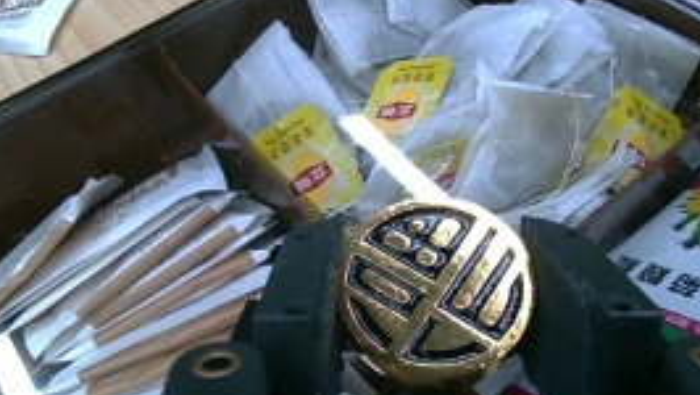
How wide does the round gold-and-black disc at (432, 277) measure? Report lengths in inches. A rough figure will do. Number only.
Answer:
1
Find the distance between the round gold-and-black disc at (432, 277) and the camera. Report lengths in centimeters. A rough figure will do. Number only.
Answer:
8
